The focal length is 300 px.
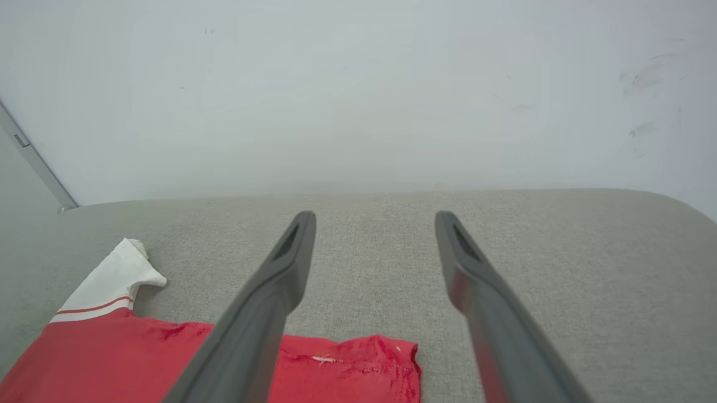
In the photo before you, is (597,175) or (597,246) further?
(597,175)

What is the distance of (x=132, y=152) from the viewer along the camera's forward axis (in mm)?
745

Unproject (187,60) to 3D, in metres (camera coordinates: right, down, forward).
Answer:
(-0.330, -0.272, 0.584)

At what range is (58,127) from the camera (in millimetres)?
754

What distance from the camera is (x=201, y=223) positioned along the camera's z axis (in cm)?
45.2

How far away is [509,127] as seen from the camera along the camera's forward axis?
21.19 inches

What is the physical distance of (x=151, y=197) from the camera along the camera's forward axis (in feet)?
2.688

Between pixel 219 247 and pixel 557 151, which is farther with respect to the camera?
pixel 557 151

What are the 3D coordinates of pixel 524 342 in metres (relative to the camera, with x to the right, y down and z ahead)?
(0.034, 0.029, 0.060)

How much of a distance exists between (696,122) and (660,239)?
0.351 m

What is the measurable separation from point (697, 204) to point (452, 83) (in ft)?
1.798

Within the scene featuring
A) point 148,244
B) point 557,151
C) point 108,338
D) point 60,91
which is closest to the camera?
point 108,338

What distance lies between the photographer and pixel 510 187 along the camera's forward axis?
59.9 cm

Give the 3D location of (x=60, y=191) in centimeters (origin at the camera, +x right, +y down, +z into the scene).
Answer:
(-87.8, -3.0, 88.1)

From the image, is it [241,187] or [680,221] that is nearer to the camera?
[680,221]

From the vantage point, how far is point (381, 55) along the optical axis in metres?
0.514

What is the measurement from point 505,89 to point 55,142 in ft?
3.575

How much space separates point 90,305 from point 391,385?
1.003 ft

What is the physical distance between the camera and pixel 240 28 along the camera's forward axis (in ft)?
1.747

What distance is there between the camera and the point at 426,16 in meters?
0.469

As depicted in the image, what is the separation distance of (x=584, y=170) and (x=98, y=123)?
106.7 cm

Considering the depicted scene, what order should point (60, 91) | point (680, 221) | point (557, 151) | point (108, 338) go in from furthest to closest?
1. point (60, 91)
2. point (557, 151)
3. point (680, 221)
4. point (108, 338)
